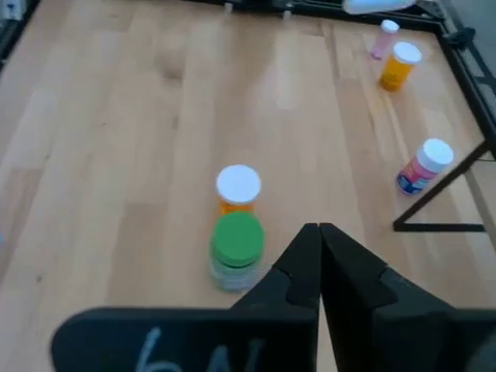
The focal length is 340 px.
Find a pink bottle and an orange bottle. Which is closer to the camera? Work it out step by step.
Pink bottle: at (423, 168), depth ≈ 40.9 cm
Orange bottle: at (398, 65), depth ≈ 52.0 cm
Comparison: 40.9 < 52.0
Closer to the camera: pink bottle
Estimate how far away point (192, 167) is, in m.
0.41
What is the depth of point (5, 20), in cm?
48.8
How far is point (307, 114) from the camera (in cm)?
49.7
